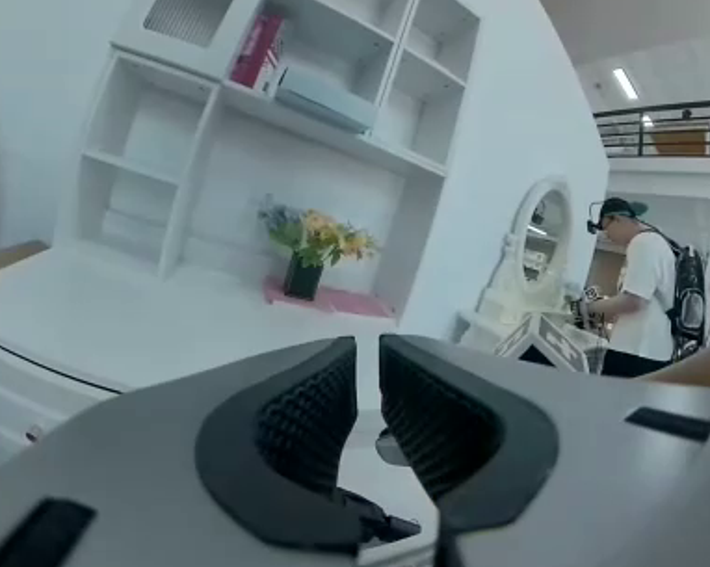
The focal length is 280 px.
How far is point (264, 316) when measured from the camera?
0.692 metres

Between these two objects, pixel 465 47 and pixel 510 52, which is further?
pixel 510 52

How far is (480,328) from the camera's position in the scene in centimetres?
128.3

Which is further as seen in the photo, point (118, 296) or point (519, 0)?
point (519, 0)

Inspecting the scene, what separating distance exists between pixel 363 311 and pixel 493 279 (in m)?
0.846

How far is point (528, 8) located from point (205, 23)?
5.794 ft

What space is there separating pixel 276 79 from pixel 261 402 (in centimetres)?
80.0

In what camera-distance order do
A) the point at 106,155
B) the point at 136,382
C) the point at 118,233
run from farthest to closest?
1. the point at 118,233
2. the point at 106,155
3. the point at 136,382

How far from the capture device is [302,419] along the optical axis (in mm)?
87

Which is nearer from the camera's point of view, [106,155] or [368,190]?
[106,155]

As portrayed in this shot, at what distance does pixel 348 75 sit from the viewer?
2.562ft

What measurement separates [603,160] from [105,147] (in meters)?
2.947

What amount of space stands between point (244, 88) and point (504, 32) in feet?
4.477

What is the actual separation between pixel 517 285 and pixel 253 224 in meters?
1.350

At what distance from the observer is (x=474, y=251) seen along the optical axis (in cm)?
128.9

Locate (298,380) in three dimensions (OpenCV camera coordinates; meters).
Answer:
(-0.017, 0.029, 0.086)

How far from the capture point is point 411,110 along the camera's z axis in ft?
3.027

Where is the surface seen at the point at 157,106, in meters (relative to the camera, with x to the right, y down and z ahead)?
(-0.615, -0.493, 0.632)

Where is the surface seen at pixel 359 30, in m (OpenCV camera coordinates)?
(0.009, -0.705, 0.582)

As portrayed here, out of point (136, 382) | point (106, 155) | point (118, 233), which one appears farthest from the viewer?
point (118, 233)

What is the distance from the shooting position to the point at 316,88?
520 millimetres

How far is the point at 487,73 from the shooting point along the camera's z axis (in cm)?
97.1

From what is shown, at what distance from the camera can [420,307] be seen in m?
1.259
